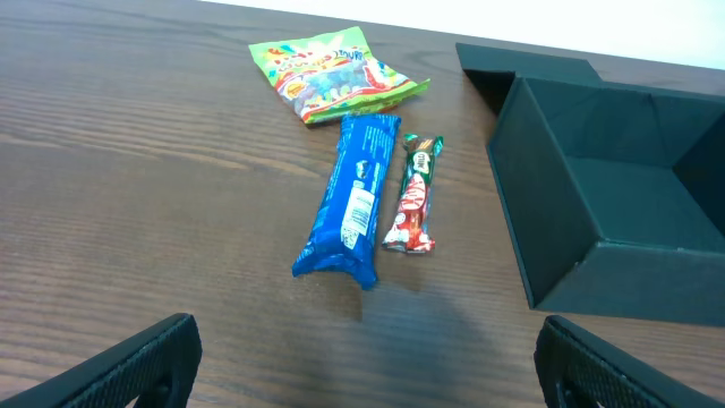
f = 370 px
Could you work out the distance between the surface at (62, 58) and the surface at (539, 41) (mm)? No need to be exact. Number only.
639
Which sits closer to the camera, the surface at (528, 160) or the surface at (607, 25), in this frame?
surface at (528, 160)
Estimate the camera's range to the surface at (62, 58). Measure in mm. No need to be exact. Number only.
401
How far off is the surface at (193, 288) from whoever took this picture (mm)? No need to be exact. Number only.
236
If I'm looking through this camera, how far away is the surface at (502, 302) (mm)? No need to be exact. Number only.
253
Does the surface at (368, 169) sit beyond the 400 millimeters mark from the camera?
Nope
